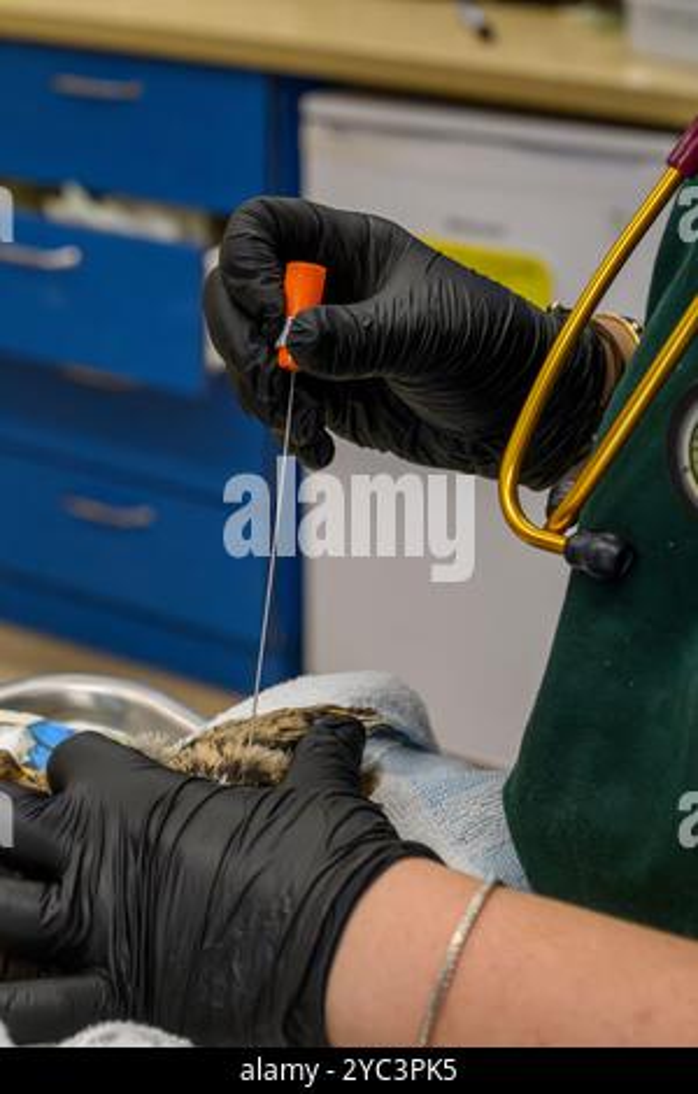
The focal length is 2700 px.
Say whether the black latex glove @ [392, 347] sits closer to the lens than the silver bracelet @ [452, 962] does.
No.
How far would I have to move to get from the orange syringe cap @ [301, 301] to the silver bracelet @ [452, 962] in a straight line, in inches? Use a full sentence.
The distance from the orange syringe cap @ [301, 301] to the silver bracelet @ [452, 962] is 11.0in.
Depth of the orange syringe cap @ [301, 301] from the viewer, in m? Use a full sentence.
The camera is separated from the orange syringe cap @ [301, 301] by 1.032m.
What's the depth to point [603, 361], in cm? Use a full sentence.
Point [603, 361] has a depth from the camera of 112.4cm.
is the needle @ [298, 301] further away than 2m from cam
No.
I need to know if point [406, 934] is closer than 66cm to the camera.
No.
